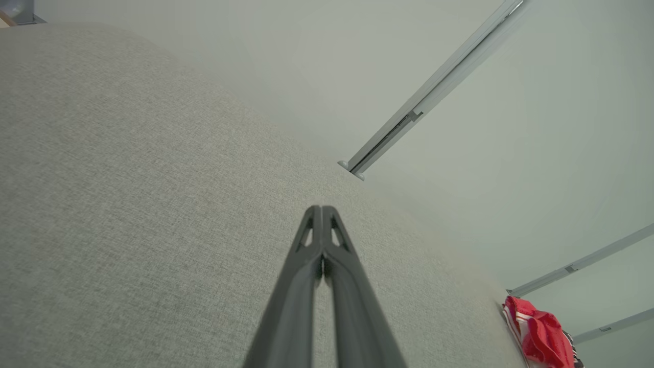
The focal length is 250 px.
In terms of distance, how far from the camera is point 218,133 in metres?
0.30

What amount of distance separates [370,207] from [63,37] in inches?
18.01

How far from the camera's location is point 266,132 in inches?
15.16

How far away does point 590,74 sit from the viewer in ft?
2.04

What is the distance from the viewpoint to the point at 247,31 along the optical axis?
0.62m

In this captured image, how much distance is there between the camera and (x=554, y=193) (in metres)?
0.85

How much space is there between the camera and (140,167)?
21.0cm

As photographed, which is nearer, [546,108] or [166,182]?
[166,182]

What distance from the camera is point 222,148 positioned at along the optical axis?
28.8 centimetres

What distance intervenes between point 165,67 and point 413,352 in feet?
1.57

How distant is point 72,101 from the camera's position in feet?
0.69

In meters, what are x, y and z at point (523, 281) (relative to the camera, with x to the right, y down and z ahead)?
(0.929, 0.404, 1.156)

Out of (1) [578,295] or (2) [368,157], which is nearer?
(2) [368,157]

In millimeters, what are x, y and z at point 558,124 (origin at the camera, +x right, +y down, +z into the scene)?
(678, -211, 708)

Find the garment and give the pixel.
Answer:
[539, 332]

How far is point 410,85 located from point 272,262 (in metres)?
0.64

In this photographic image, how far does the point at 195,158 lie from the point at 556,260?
1426mm

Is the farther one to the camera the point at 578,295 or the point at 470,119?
the point at 578,295
